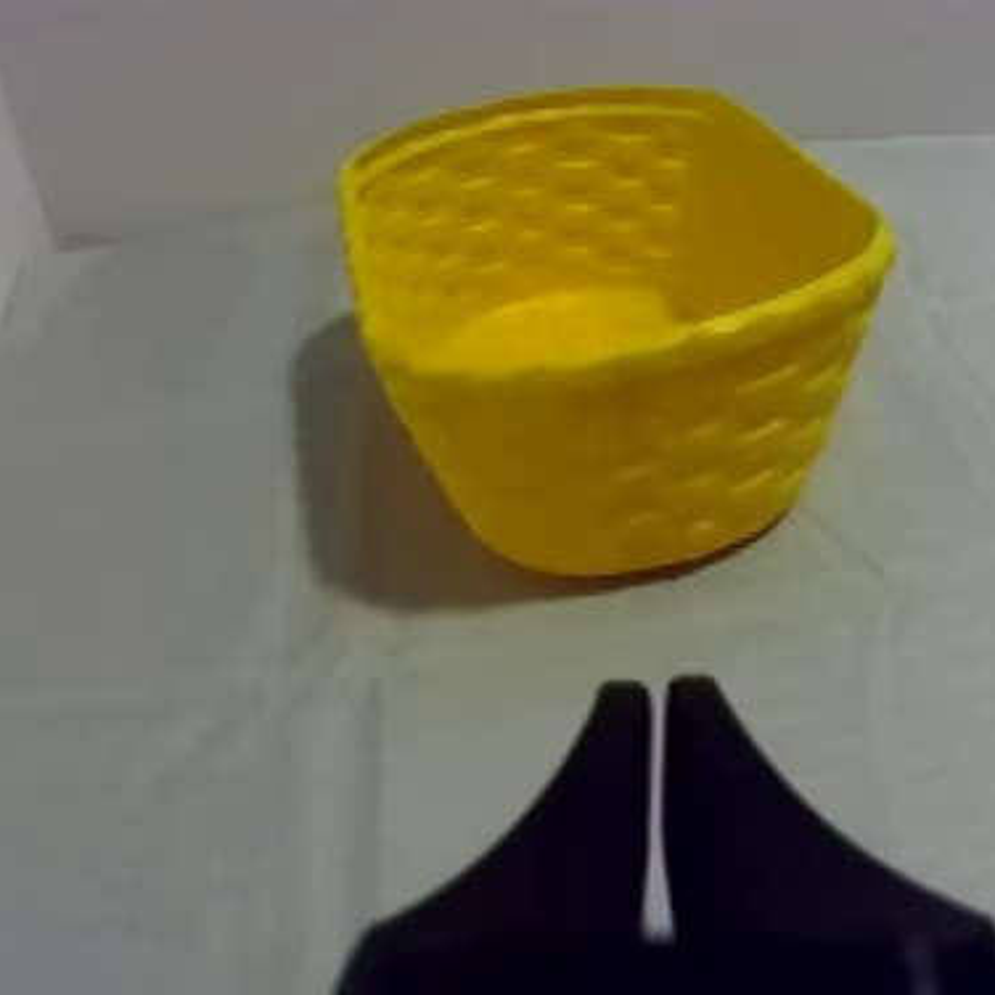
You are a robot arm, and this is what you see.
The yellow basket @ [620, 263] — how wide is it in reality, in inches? 7 in
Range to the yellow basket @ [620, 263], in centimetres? 53 cm
